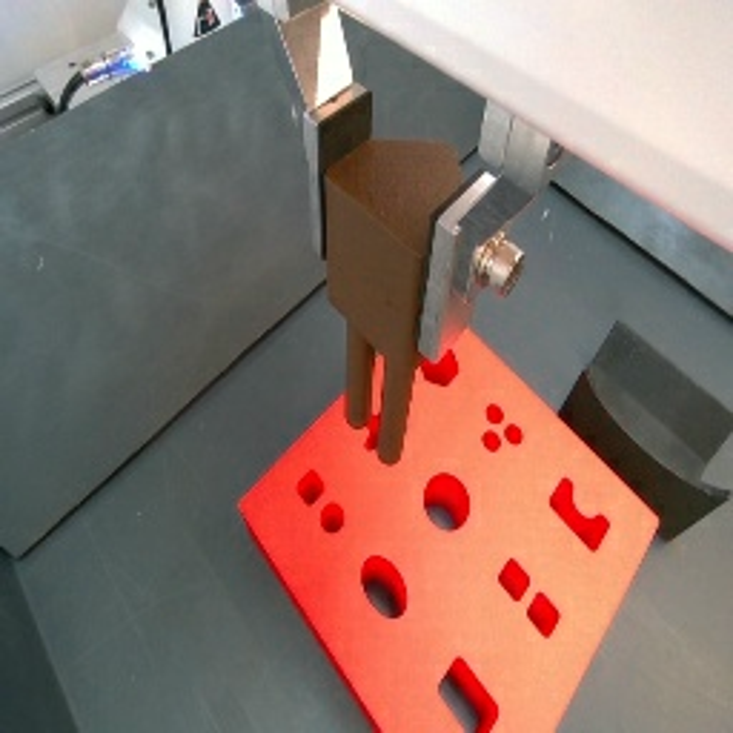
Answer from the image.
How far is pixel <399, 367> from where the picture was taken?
I'd say 15.2cm.

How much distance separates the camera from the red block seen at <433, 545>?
Roughly 33.0cm from the viewpoint.

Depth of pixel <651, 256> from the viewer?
It's roughly 52.6cm from the lens.

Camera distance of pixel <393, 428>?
Estimated at 17.9cm.

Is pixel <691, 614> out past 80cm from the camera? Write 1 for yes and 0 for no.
0

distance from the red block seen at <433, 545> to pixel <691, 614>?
Looks like 22.2cm.

